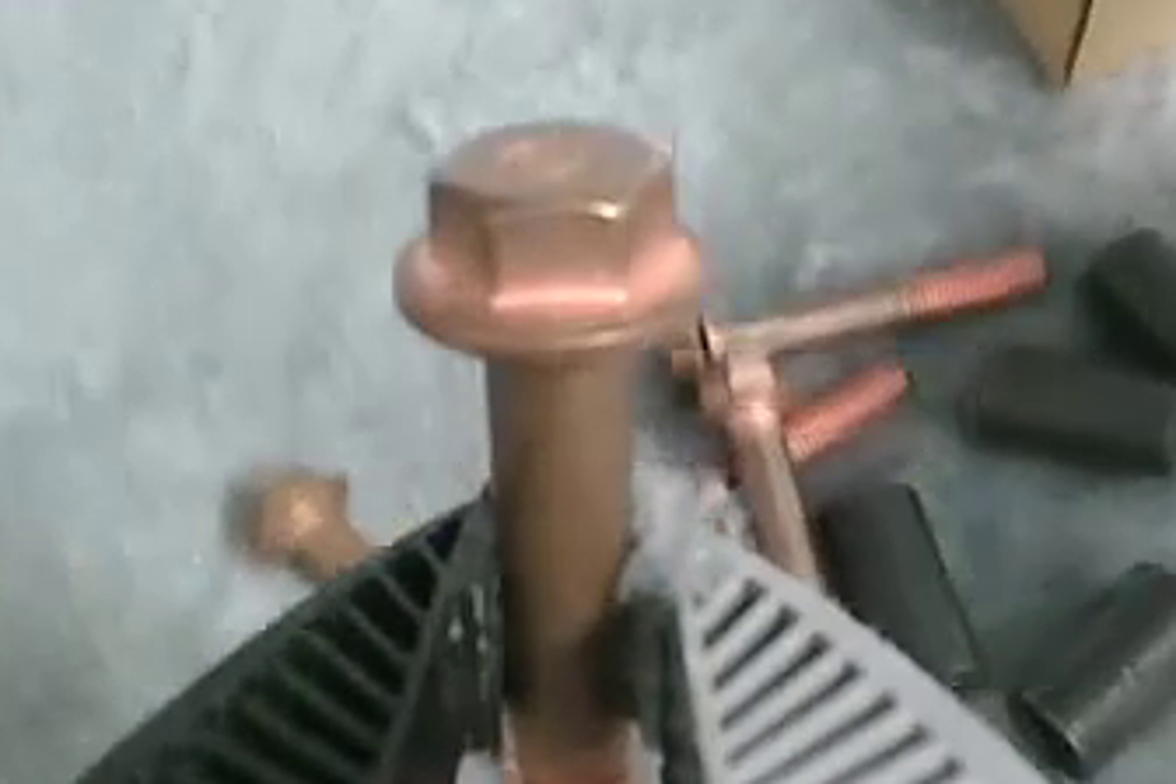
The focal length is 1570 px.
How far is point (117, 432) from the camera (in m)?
0.299
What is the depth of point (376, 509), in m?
0.284
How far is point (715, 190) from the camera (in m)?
0.316
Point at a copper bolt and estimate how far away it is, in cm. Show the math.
Pixel: (971, 285)
Opposite edges: (681, 373), (1031, 249)
Size in pixels = sqrt((1031 - 681)**2 + (373 - 249)**2) = 371 px
True size ~ 7.0 cm
Depth = focal length * true size / size in pixels = 1570 * 7.0 / 371 = 29.6 cm
